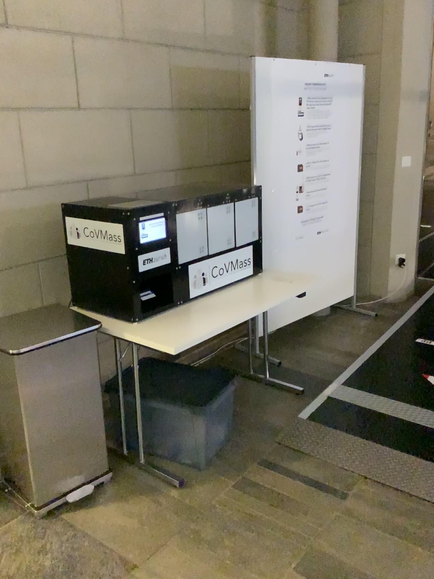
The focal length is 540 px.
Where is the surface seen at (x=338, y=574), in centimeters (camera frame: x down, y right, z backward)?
(101, 43, -195)

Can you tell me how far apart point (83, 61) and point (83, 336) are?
1.63 m

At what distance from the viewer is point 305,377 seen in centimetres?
341

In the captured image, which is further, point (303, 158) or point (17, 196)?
point (303, 158)

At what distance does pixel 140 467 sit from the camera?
2.61m

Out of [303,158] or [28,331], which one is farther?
[303,158]

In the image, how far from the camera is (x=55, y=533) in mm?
2191

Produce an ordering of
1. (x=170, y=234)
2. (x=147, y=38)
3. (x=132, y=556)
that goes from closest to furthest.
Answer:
(x=132, y=556) → (x=170, y=234) → (x=147, y=38)

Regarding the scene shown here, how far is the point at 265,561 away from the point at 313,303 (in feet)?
8.19

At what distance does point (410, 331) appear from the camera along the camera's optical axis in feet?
12.8

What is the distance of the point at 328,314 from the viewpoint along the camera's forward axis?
14.5ft

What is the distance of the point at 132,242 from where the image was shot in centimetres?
239

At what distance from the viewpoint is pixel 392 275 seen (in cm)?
468

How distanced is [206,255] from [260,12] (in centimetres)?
247

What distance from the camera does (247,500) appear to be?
2.34 meters

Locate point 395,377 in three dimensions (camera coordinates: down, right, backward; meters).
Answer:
(0.53, 1.06, -3.26)

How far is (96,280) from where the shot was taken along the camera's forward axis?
2.52 m

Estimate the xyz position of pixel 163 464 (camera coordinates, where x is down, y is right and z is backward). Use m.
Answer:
(0.83, -0.26, -2.62)

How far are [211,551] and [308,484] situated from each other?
568mm

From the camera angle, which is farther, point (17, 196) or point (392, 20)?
point (392, 20)

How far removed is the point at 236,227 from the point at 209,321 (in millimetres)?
729

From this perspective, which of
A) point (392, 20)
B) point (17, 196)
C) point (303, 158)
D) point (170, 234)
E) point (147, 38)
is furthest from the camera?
point (392, 20)

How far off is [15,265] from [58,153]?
2.15 feet
